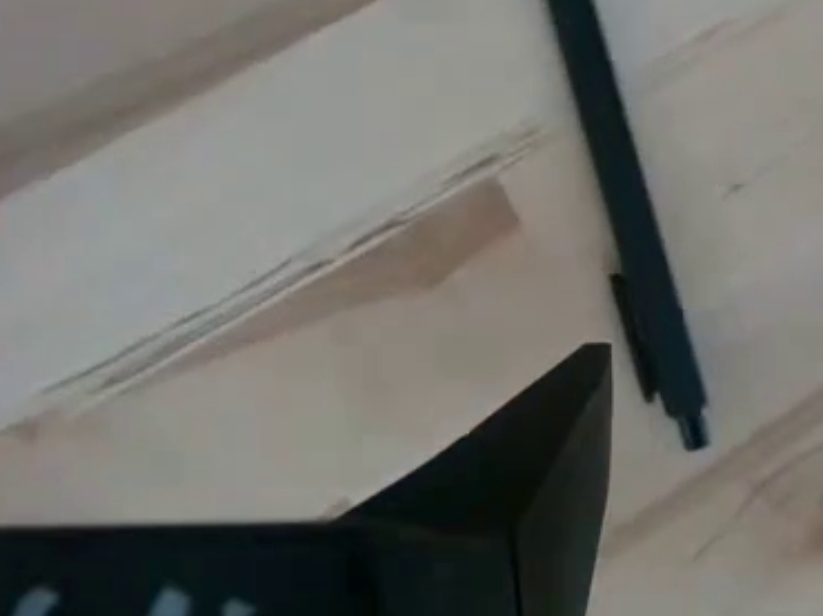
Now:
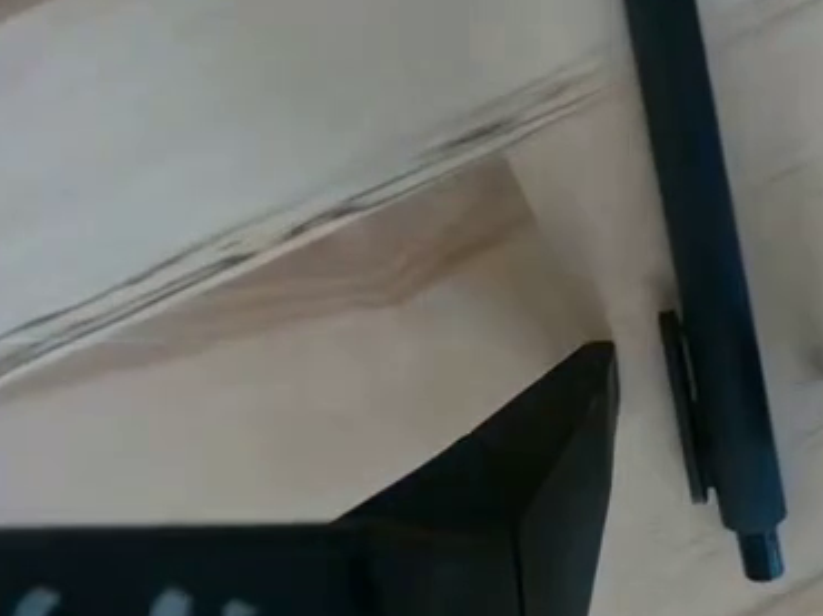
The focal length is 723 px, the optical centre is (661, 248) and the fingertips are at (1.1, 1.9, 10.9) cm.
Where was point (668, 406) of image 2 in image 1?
[621, 337]
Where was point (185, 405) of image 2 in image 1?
[291, 366]
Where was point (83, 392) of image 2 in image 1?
[223, 362]
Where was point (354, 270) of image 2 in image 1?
[400, 266]
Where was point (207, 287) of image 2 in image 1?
[300, 287]
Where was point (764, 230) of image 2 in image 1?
[675, 214]
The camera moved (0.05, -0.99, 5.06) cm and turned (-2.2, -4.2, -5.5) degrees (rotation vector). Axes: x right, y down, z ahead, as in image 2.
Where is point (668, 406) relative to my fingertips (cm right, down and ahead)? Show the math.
In image 1: (621, 337)
Lens distortion: small
Without the rotation = (621, 337) rotated by (2.2, 4.2, 5.5) degrees = (667, 307)
Parallax in y = 307 - 406 = -99 px
Pixels from centre = 307 - 248 = 59 px
Depth = (focal length × move down - pixels from centre × move ahead) / parallax = (723 × (-0.99) - 59 × 5.06) / (-99) = (-715.77 - 298.54) / (-99) = -1014.31 / (-99) = 10.2 cm
Right of the camera = (x - centre x) × depth / focal length = (668 - 661) × 10.2 / 723 = 0.1 cm
Down from the camera = (y - centre y) × depth / focal length = (406 - 248) × 10.2 / 723 = 2.2 cm
Offset = (right, down, depth) - fingertips = (0.1, 2.2, 10.2) - (1.1, 1.9, 10.9) = (-1.0, 0.3, -0.7) cm
Between the fingers? yes
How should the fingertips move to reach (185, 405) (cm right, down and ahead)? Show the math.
In image 1: (291, 366)
Lens distortion: small
Without the rotation = (291, 366) rotated by (2.2, 4.2, 5.5) degrees = (349, 302)
Parallax in x = 349 - 185 = 164 px
Pixels from centre = 349 - 661 = -312 px
Depth = (focal length × move right - pixels from centre × move ahead) / parallax = (723 × 0.05 - (-312) × 5.06) / 164 = (36.15 - (-1578.72)) / 164 = 1614.87 / 164 = 9.8 cm
Right of the camera = (x - centre x) × depth / focal length = (185 - 661) × 9.8 / 723 = -6.5 cm
Down from the camera = (y - centre y) × depth / focal length = (405 - 248) × 9.8 / 723 = 2.1 cm
Offset = (right, down, depth) - fingertips = (-6.5, 2.1, 9.8) - (1.1, 1.9, 10.9) = (-7.6, 0.2, -1.1) cm
Between the fingers? no
